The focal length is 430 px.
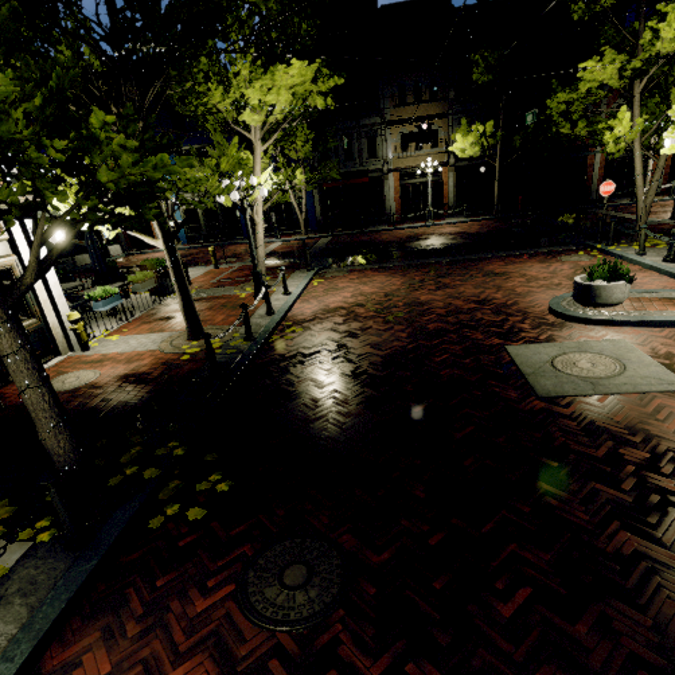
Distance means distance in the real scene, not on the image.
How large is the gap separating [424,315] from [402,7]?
25777 mm

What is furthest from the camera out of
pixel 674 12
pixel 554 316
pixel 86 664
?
pixel 674 12

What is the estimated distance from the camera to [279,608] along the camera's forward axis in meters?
3.39

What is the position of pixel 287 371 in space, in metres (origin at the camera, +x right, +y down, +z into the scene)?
(-0.96, 0.67, 8.12)

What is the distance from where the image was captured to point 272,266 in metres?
19.0

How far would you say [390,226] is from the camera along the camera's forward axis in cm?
2830

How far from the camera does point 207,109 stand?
1233cm

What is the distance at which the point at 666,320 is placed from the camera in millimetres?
7987

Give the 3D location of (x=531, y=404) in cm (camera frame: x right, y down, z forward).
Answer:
(274, 95, 601)

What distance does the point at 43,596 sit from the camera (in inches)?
142

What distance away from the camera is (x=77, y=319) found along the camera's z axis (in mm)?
10054

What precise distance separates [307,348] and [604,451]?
5796mm

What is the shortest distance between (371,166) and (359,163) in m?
0.86

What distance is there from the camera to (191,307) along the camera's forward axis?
9.91m

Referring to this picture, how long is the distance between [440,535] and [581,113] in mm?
14563

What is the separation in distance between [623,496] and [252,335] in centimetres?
745

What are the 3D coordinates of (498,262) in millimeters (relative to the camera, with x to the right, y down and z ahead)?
(5485, -2504, 14980)

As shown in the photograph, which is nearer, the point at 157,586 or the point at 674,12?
the point at 157,586

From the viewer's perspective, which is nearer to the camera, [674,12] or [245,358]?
[245,358]

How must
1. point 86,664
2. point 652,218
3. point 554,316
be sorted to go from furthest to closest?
point 652,218, point 554,316, point 86,664

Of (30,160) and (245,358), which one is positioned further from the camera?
(245,358)

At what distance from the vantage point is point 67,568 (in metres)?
3.89

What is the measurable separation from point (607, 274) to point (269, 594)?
8.89m
